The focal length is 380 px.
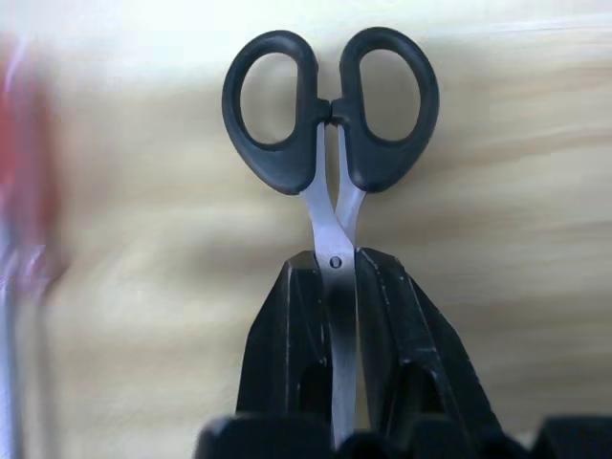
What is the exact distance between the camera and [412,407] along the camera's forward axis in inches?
2.64

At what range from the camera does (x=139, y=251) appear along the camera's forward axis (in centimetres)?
11.7

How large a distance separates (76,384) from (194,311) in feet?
0.135

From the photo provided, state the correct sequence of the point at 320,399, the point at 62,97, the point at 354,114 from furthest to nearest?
1. the point at 62,97
2. the point at 354,114
3. the point at 320,399

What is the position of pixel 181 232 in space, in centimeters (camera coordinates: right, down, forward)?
(-3.9, 0.0, 11.7)

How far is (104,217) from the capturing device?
0.389ft

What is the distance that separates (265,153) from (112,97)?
6.3 centimetres

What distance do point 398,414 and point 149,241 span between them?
87mm

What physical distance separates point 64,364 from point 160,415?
3.3 centimetres

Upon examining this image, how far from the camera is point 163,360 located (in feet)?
0.366

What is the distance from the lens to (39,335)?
4.46 inches

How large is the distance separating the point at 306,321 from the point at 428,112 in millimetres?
68

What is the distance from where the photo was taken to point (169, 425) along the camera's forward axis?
10.8 cm

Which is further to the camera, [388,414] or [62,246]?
[62,246]

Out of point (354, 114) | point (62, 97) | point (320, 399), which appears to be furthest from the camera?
point (62, 97)

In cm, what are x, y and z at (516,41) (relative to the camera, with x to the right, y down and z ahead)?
(7.0, -6.4, 12.5)

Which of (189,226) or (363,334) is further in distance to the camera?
(189,226)

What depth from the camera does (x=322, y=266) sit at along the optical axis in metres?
0.098

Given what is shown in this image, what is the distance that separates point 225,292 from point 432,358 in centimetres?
6.7

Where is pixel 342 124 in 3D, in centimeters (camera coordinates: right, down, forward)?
(1.0, -2.9, 10.2)

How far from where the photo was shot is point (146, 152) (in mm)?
121

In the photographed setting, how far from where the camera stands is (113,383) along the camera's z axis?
0.364 feet
